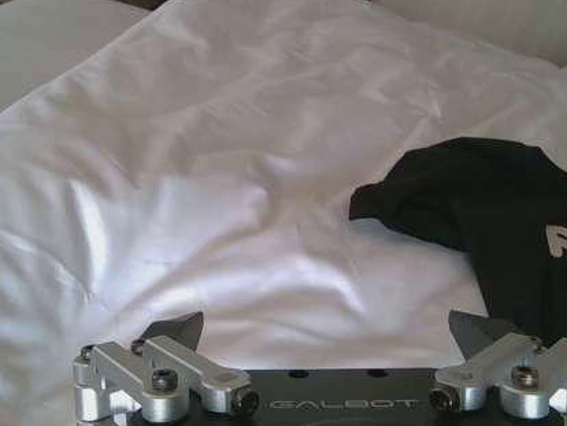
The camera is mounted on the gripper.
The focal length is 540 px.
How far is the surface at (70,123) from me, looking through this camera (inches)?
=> 17.7 in
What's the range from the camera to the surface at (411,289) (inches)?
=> 16.7 in
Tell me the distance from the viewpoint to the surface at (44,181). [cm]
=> 37.0 cm
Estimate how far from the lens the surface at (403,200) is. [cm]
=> 50.0 cm
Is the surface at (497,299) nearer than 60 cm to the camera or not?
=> yes
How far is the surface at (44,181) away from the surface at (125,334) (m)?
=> 0.119 m
